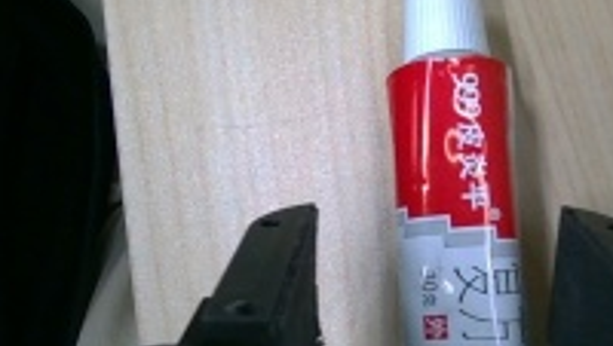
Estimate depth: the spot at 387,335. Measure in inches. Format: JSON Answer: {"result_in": 4.7}
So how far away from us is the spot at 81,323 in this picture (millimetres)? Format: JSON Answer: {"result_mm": 214}
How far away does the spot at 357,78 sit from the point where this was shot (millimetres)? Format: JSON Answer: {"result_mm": 134}
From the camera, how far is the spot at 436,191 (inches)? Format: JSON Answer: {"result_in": 4.1}
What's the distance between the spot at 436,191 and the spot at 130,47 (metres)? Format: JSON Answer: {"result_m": 0.082}
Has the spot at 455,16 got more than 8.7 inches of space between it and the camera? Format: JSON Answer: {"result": false}
